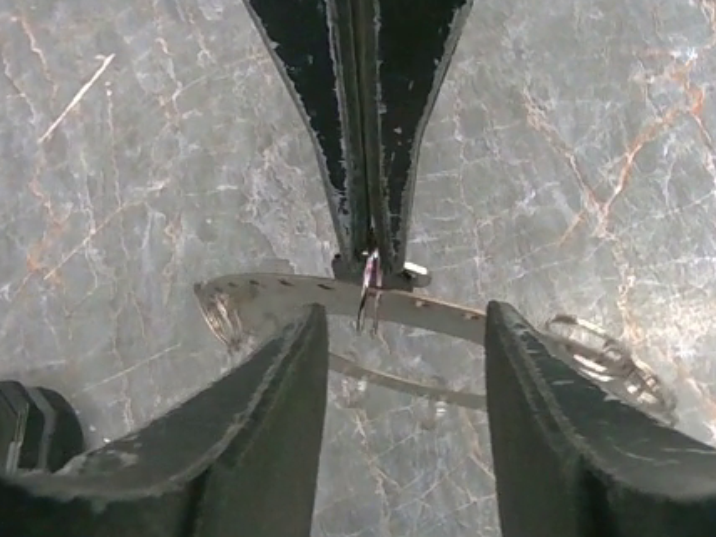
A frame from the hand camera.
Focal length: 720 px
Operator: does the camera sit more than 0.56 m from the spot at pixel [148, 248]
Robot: no
